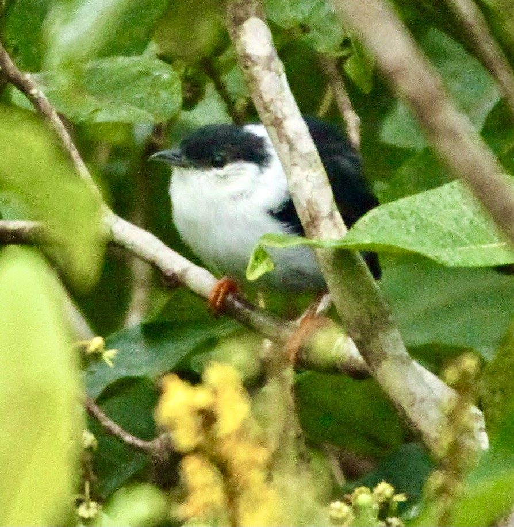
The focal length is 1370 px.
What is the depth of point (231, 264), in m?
0.420
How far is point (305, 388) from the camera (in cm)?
35.7
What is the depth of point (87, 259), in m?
0.189
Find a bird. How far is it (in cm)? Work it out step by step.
Pixel: (256, 200)
Opposite edges: (151, 158), (377, 205)
Apparent size = √((377 - 151)² + (205 - 158)²) = 231 px
Real size ≈ 7.1 cm
Distance = focal length · real size / apparent size = 1370 · 7.1 / 231 = 42.1 cm
